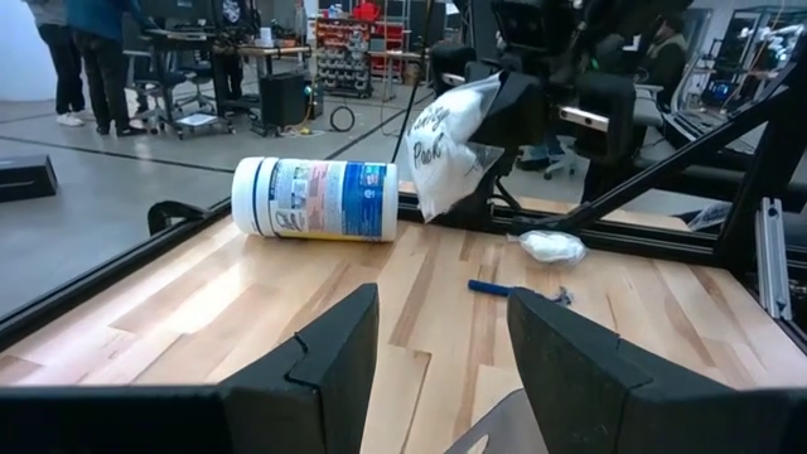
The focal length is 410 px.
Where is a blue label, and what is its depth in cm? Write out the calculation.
Position in the image: (362, 188)
Endpoints: (360, 235), (365, 164)
Size in pixels = √((365 - 360)² + (235 - 164)²) = 71 px
Actual size ≈ 9.3 cm
Distance = focal length × actual size / size in pixels = 410 × 9.3 / 71 = 53.7 cm
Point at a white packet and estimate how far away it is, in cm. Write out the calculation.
Position in the image: (552, 246)
Endpoints: (520, 245), (585, 249)
Size in pixels = √((585 - 520)² + (249 - 245)²) = 65 px
Actual size ≈ 8.0 cm
Distance = focal length × actual size / size in pixels = 410 × 8.0 / 65 = 50.5 cm
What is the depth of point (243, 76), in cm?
461.7
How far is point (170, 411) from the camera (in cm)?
3.6
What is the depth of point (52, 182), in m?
2.630
